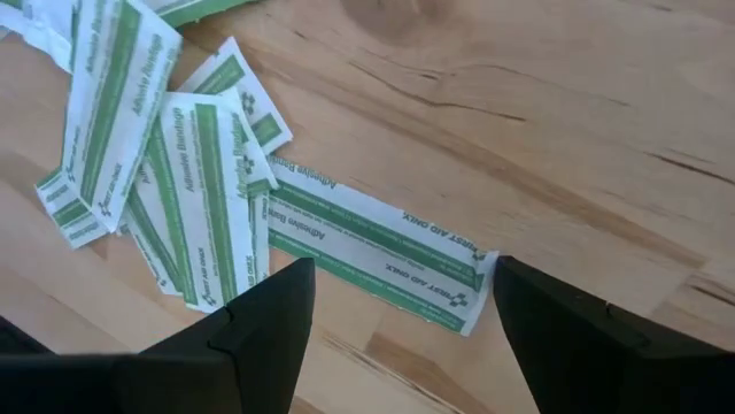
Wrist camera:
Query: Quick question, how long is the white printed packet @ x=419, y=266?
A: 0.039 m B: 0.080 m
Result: B: 0.080 m
